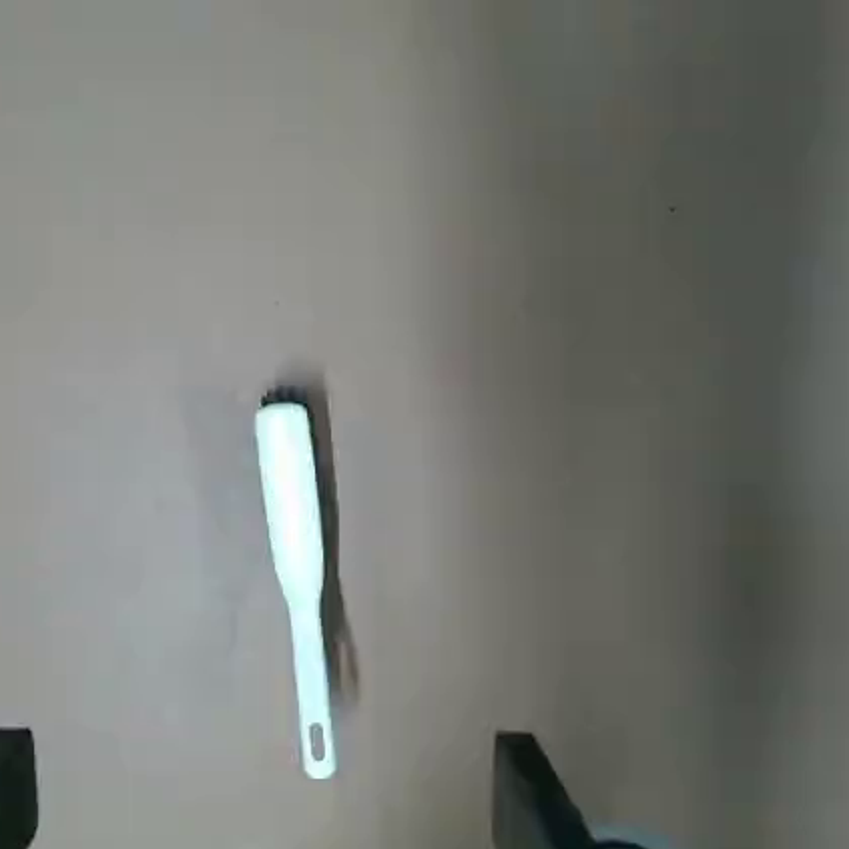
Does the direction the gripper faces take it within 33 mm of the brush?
No.

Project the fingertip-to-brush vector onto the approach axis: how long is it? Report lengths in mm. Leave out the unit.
415

